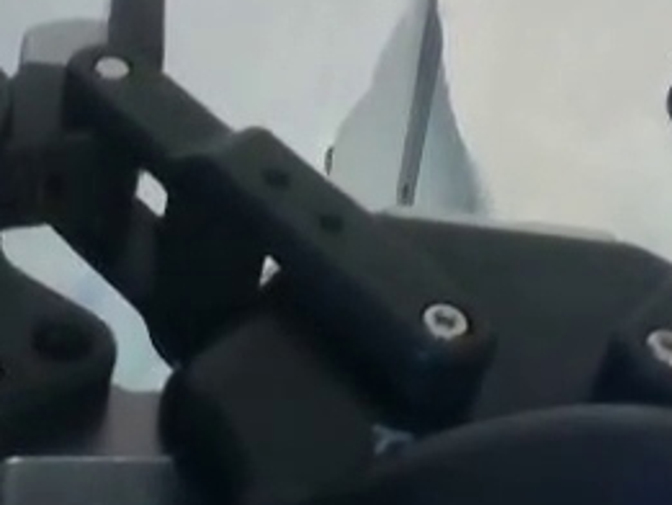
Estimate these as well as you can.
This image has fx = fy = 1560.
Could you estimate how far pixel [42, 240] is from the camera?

It's about 70cm away.

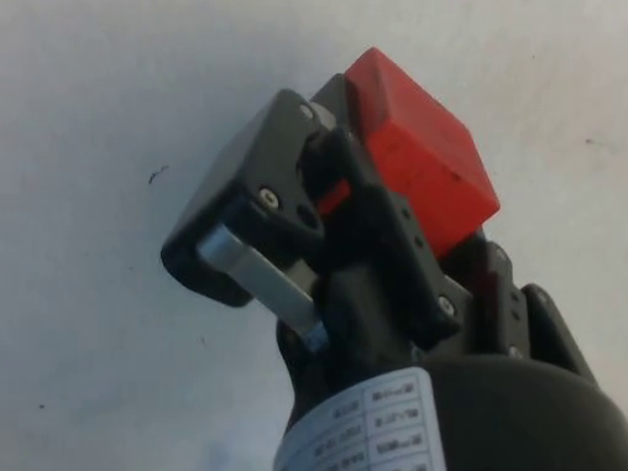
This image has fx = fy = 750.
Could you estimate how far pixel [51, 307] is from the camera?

It's about 46cm away.

